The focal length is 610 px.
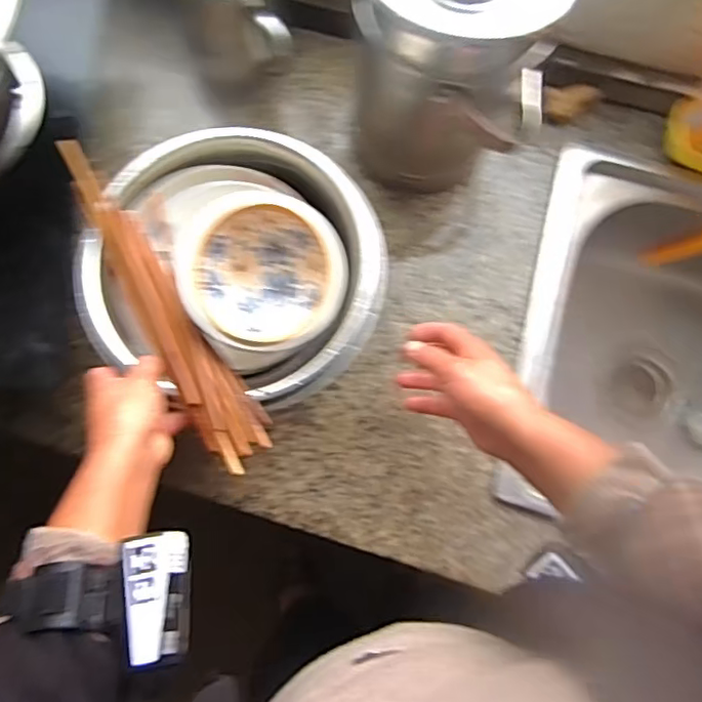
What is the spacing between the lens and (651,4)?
23.24 inches

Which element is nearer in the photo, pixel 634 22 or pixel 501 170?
pixel 634 22

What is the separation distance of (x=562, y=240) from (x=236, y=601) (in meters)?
0.987

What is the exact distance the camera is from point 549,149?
0.692 metres

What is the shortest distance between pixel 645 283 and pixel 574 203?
27.2 centimetres

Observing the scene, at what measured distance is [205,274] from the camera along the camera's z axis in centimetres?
49.6

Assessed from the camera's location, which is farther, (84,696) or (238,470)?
(238,470)

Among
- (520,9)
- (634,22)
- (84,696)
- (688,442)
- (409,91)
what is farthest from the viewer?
(688,442)

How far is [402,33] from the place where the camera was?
46.9 centimetres

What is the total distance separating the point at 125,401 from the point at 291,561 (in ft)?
3.277

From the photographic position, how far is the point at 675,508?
376mm

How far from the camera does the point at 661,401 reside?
0.862 m

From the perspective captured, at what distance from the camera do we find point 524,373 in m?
0.639

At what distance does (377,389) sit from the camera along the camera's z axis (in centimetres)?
62.5

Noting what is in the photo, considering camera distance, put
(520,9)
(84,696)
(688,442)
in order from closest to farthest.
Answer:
1. (84,696)
2. (520,9)
3. (688,442)

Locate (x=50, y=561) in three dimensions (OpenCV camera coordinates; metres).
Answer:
(-0.175, 0.121, 0.348)

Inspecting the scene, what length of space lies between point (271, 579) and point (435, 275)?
90.7cm

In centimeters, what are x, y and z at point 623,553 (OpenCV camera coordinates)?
(15.7, 11.6, 38.5)

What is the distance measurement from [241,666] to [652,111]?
3.913 ft

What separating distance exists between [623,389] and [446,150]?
452 millimetres

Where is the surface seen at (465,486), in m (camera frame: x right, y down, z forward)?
(0.107, 0.128, 0.615)

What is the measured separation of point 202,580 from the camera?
124.6cm

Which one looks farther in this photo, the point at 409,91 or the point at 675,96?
the point at 675,96
